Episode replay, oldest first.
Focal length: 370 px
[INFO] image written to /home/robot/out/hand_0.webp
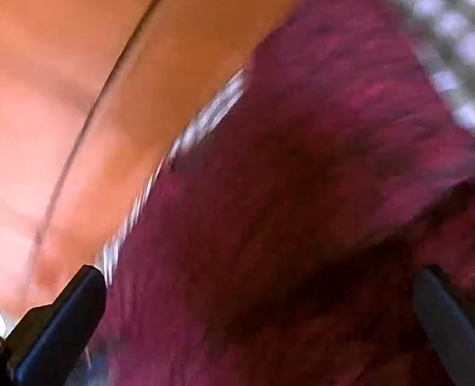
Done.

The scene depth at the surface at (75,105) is 462 millimeters.
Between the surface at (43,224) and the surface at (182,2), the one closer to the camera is the surface at (182,2).
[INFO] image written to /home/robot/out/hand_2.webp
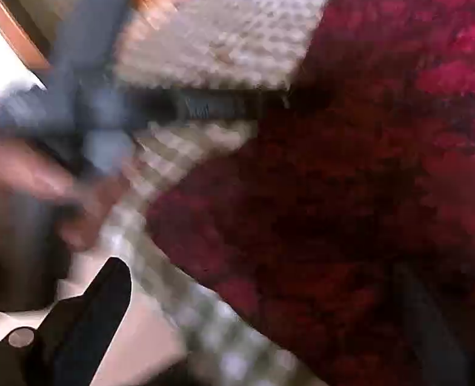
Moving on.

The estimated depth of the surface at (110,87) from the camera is 167 millimeters.
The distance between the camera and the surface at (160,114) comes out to 172 millimeters.
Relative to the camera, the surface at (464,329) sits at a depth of 76 millimeters.
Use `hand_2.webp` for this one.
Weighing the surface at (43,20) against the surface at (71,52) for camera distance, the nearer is the surface at (71,52).
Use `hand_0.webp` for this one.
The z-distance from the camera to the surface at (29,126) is 483 millimeters.
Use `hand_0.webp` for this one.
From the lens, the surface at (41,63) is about 409 millimeters away.
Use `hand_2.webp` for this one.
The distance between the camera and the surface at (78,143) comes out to 172 millimeters.
